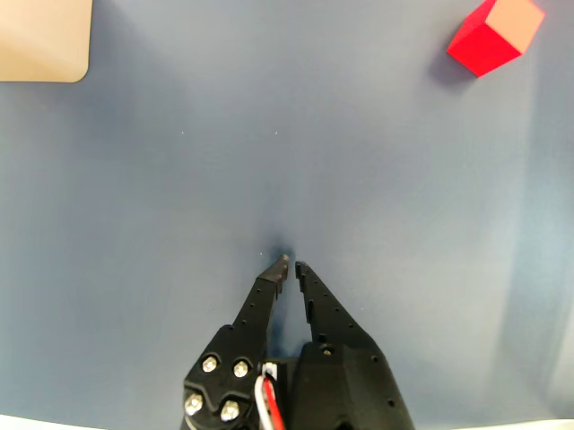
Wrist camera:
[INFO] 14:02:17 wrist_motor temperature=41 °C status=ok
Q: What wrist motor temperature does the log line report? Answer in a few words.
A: 41 °C
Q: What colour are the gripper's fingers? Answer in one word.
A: Black
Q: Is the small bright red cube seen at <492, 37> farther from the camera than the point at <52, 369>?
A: no
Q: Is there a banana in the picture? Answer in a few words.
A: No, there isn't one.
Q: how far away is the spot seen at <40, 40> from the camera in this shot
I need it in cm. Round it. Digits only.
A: 12
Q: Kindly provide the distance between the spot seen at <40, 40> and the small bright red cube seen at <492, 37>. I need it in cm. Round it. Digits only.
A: 27
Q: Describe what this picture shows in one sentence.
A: A black gripper points over a blue surface, with a red cube at the upper right and part of a beige object with a rounded corner at the upper left.
